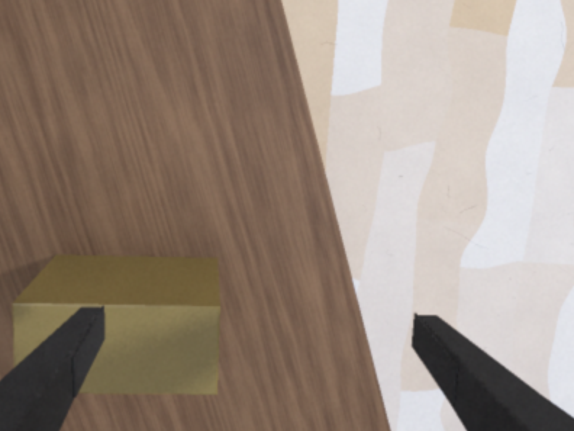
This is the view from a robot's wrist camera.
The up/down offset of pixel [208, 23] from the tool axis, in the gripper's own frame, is 4.1 in up.
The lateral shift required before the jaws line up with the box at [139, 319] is 1.8 in to the left.
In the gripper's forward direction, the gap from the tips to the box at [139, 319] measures 2.0 in.
